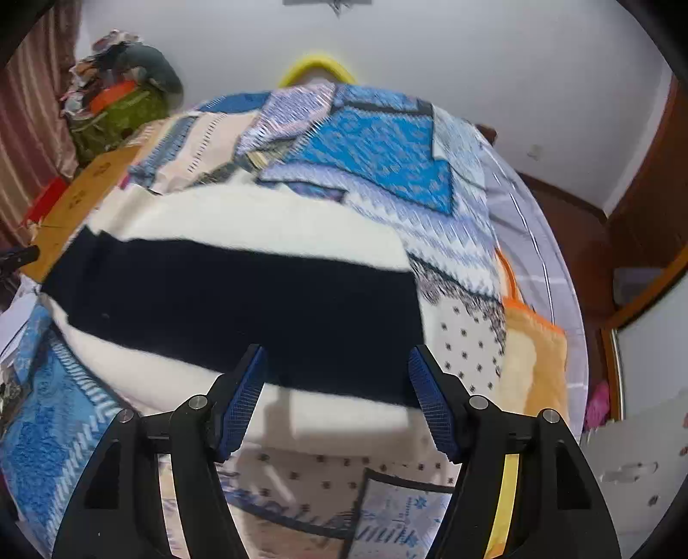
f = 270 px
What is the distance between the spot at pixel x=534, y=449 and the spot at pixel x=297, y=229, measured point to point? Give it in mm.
220mm
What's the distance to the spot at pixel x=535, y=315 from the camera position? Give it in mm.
272mm
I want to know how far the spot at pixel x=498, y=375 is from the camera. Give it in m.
0.232m
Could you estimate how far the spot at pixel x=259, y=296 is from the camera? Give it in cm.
18.3cm
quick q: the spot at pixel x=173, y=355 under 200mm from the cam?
yes
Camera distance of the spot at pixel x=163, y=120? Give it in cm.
73.5cm
